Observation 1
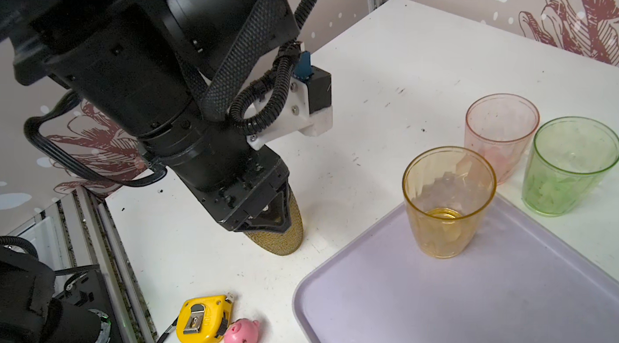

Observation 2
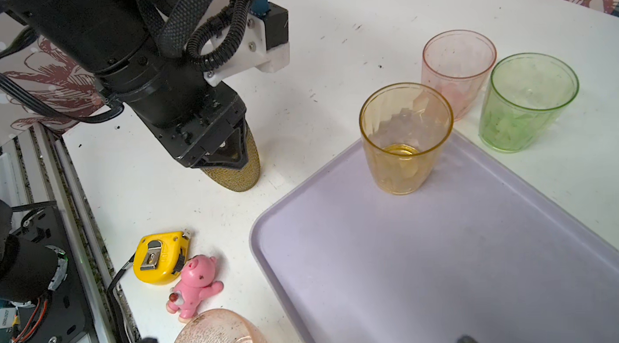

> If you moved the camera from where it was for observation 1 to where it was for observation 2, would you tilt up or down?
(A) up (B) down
B
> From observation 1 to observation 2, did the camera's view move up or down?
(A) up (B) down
B
